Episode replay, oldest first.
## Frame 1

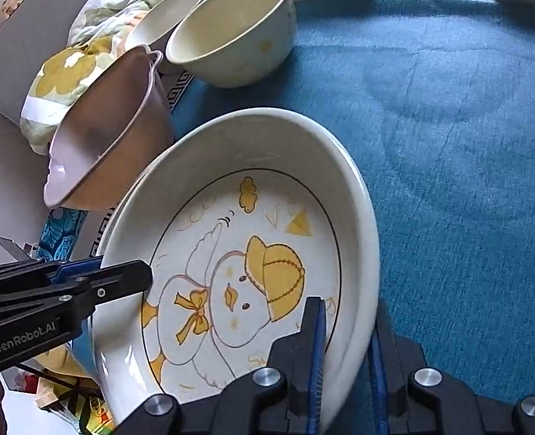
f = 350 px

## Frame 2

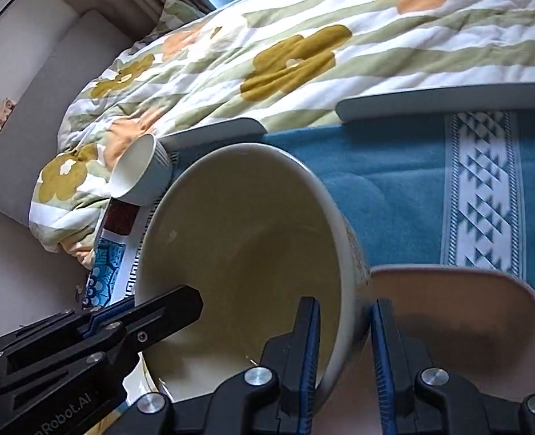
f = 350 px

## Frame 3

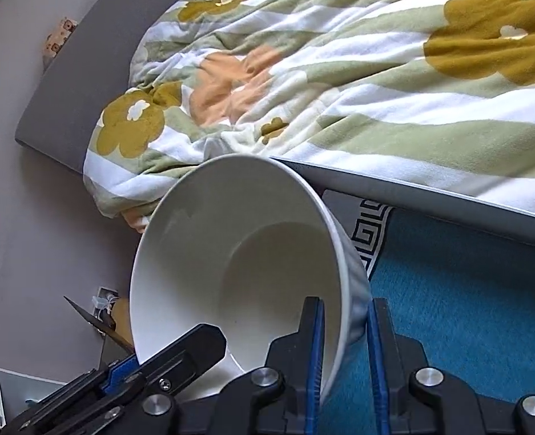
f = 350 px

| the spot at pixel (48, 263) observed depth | 40.5 inches |
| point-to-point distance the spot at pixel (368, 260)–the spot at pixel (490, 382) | 4.4 inches |
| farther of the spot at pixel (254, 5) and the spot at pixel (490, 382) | the spot at pixel (254, 5) |
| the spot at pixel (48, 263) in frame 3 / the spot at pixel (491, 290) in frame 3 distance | 49.0 inches |
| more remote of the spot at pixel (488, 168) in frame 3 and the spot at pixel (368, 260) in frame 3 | the spot at pixel (488, 168) in frame 3 |
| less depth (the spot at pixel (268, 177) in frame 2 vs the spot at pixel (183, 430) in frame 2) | the spot at pixel (183, 430) in frame 2 |
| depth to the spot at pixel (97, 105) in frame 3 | 40.8 inches |
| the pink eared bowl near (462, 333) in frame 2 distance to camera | 8.1 inches |
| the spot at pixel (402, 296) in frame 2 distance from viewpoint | 8.4 inches |
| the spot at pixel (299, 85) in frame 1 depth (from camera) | 9.9 inches |
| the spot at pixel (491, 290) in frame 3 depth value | 6.4 inches |
